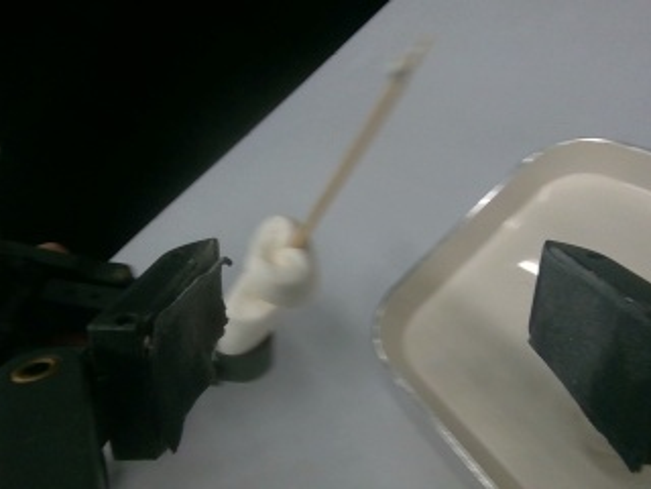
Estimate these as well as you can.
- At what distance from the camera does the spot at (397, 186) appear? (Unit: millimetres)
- 295 millimetres.
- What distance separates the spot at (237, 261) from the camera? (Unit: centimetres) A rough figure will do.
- 34 centimetres.
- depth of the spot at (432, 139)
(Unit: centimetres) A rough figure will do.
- 30 centimetres.
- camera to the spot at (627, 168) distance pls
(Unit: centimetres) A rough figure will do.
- 20 centimetres.
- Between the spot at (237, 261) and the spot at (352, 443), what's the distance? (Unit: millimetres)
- 175 millimetres.
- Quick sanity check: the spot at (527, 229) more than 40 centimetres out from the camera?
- No.
